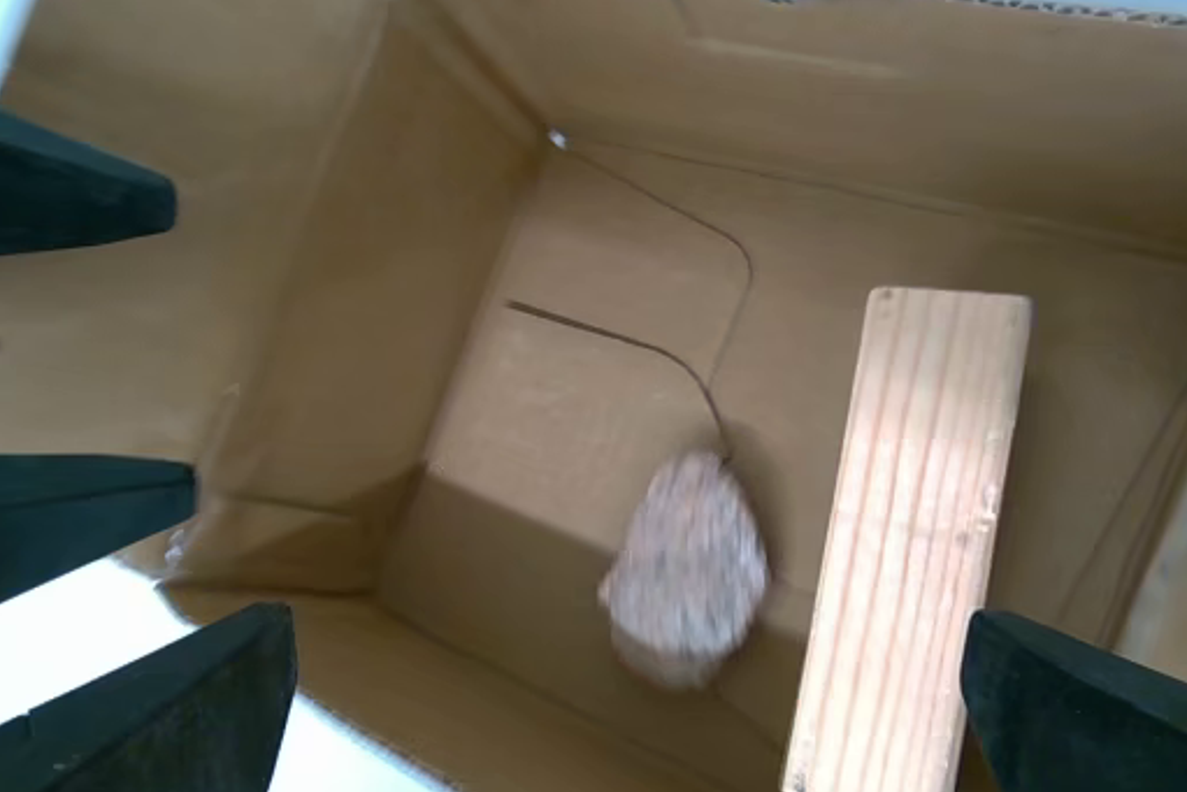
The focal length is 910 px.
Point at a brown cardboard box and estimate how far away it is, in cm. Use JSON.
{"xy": [426, 458], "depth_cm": 34.9}
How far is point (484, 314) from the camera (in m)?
0.346
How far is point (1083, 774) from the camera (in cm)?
8.5
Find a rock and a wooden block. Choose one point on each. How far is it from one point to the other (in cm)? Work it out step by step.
Rock: pixel (684, 586), depth: about 27.1 cm
Wooden block: pixel (879, 718), depth: about 20.6 cm
Difference across the image: about 4.2 cm
Depth difference = 27.1 - 20.6 = 6.5 cm
Distance = sqrt(difference across the image^2 + depth difference^2) = sqrt(4.2^2 + 6.5^2) = 7.7 cm
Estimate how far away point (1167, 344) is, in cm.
24.7
